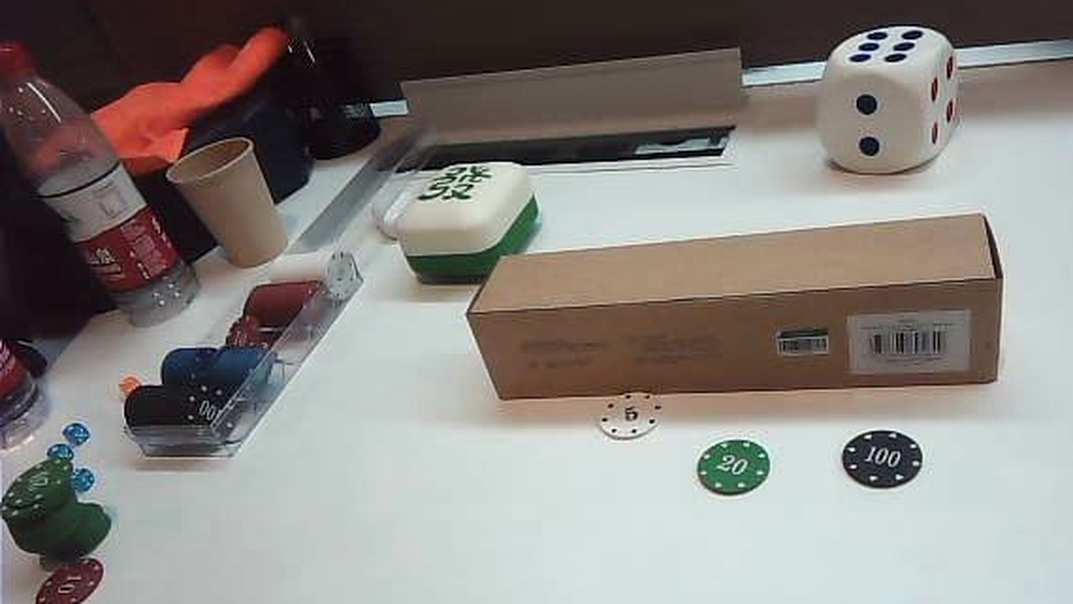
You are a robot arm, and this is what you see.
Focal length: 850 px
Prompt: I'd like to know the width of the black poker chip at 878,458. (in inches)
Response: ~1.5 inches

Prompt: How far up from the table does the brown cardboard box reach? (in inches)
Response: ~2.7 inches

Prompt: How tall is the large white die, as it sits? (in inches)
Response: ~3.2 inches

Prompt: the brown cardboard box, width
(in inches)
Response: ~3.5 inches

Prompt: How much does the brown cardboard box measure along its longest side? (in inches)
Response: ~11.4 inches

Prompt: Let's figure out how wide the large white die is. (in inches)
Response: ~3.9 inches

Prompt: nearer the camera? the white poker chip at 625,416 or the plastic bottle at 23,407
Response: The white poker chip

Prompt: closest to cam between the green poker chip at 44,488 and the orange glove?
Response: The green poker chip

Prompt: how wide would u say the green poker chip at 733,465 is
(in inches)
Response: ~1.5 inches

